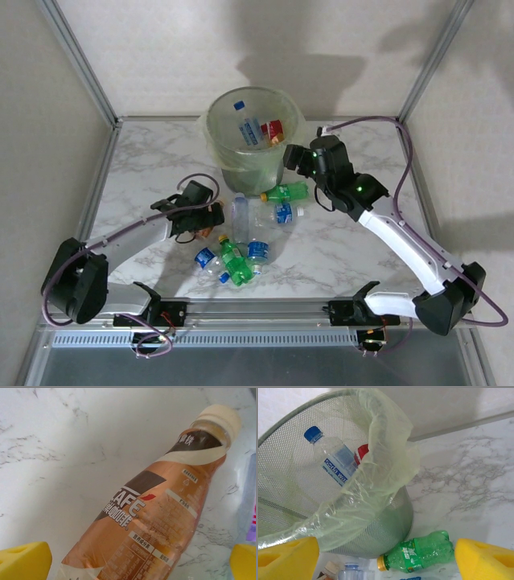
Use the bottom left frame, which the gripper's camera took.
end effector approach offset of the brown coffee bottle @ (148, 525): 6mm
